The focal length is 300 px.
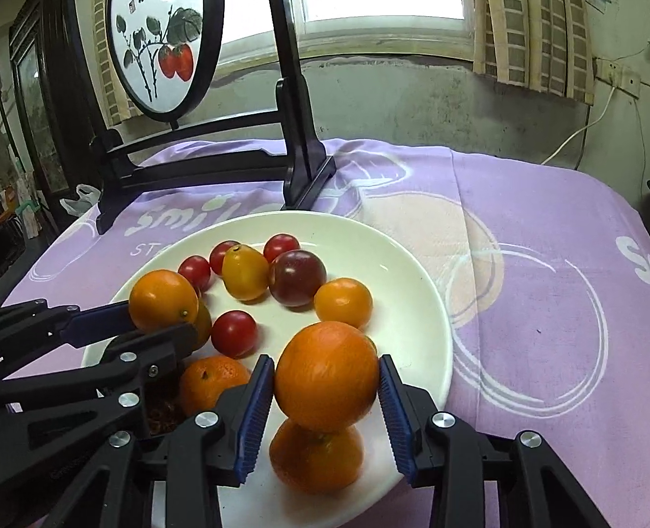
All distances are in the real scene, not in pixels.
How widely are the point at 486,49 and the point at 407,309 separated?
2.378 feet

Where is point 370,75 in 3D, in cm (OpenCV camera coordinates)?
(13.1, -55.5, 75.6)

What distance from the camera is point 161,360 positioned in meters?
0.11

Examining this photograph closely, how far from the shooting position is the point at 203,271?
23.4 centimetres

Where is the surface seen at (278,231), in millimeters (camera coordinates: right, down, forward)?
(-41, -29, 266)

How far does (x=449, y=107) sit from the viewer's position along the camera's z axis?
0.75m

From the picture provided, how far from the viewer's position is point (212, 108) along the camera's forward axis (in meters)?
0.94

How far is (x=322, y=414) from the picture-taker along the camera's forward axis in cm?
9.4

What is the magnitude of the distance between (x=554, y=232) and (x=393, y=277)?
0.18 m

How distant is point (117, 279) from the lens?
27.8 cm

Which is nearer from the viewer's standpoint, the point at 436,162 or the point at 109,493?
the point at 109,493

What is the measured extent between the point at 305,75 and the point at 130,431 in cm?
97.3

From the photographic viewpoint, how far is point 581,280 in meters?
0.18

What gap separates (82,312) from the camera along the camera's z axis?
0.12 m

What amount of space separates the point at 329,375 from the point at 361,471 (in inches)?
2.44

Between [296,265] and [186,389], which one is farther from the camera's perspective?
[296,265]

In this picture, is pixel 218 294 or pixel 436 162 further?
pixel 436 162
